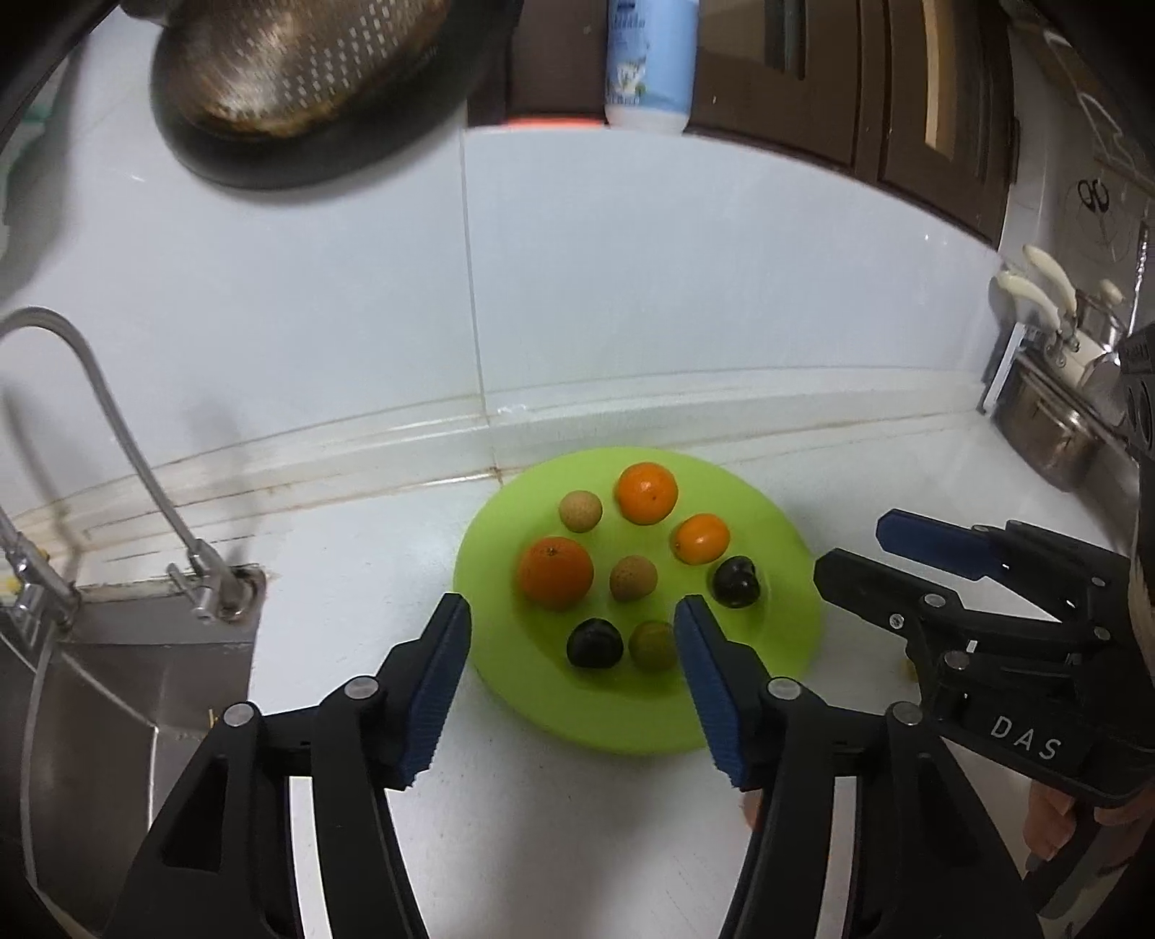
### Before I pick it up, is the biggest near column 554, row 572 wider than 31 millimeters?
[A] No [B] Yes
B

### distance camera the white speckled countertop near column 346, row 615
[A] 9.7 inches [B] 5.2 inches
A

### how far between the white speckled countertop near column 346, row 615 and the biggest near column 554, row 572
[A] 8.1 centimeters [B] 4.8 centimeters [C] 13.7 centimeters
C

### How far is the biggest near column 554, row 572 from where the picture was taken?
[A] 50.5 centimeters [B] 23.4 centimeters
B

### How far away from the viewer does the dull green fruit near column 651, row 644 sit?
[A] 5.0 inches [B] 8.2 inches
B

